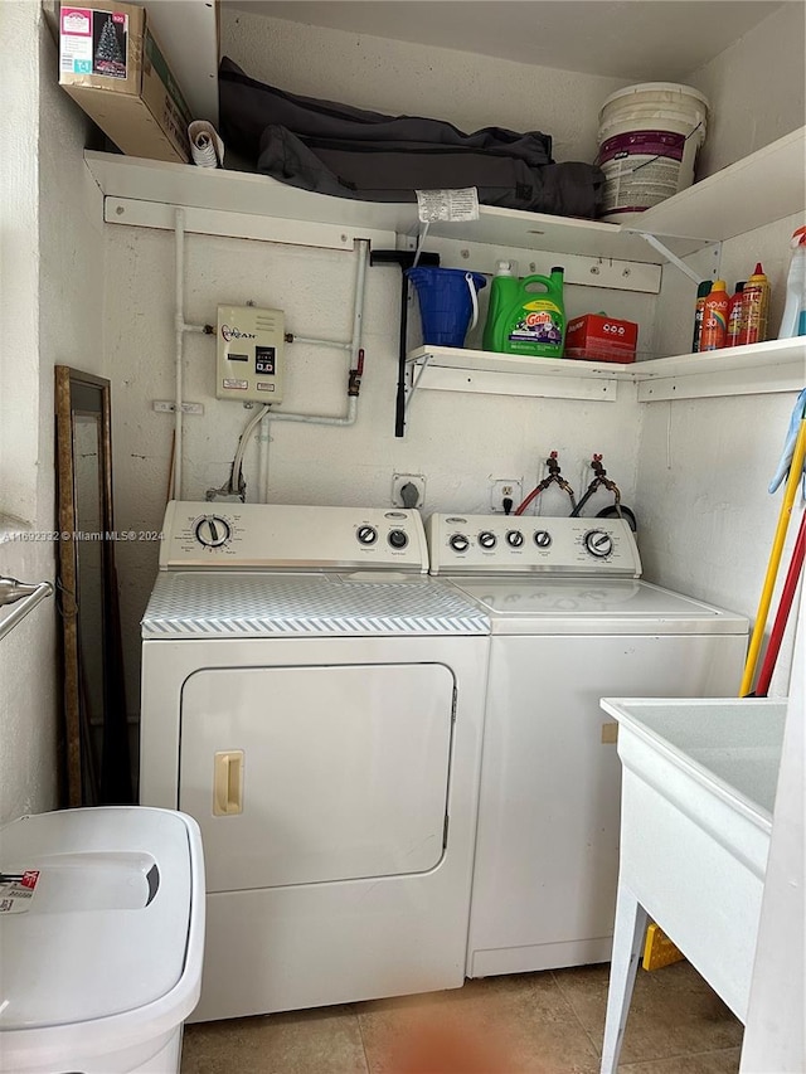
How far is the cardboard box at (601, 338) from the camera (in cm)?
229.1
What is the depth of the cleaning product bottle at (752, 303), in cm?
187.7
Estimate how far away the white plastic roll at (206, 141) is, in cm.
182.4
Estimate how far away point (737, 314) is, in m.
1.926
